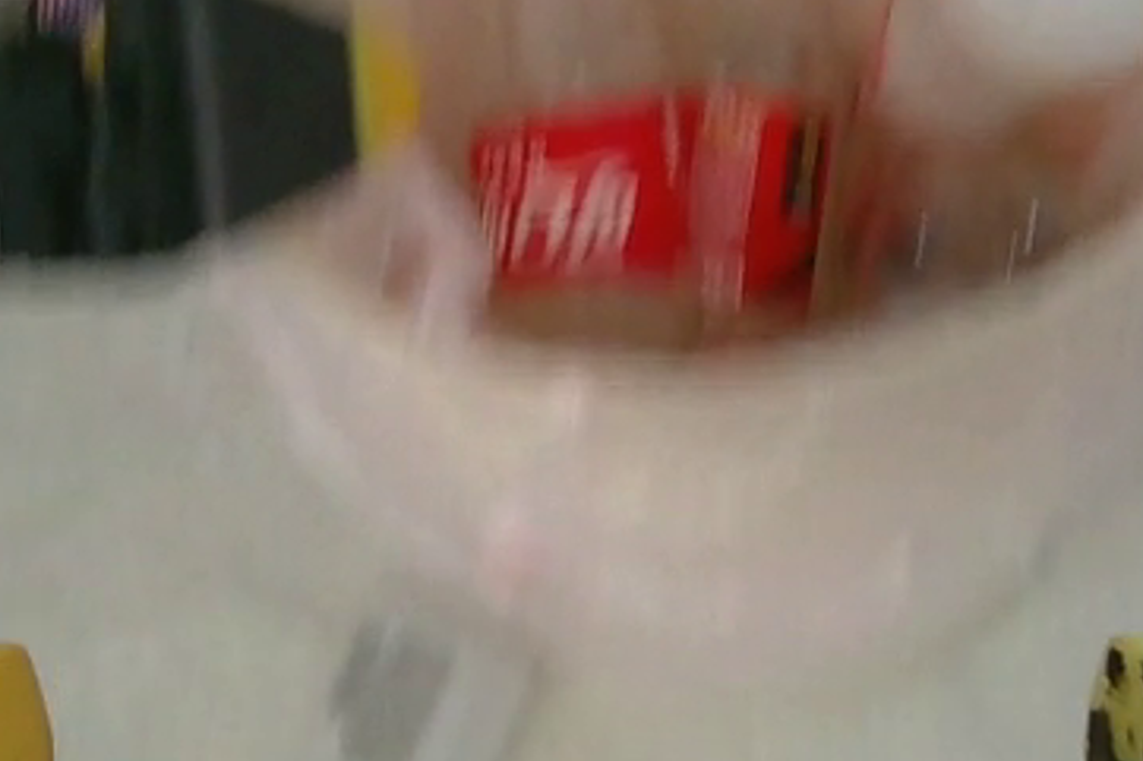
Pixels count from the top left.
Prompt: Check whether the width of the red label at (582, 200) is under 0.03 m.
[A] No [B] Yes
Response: [A] No

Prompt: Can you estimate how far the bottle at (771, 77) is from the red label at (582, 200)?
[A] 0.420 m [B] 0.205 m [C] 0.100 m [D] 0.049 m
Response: [C] 0.100 m

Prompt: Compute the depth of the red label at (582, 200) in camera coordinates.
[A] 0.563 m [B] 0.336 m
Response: [B] 0.336 m

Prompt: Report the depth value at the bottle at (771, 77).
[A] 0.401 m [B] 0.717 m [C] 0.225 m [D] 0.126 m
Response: [A] 0.401 m

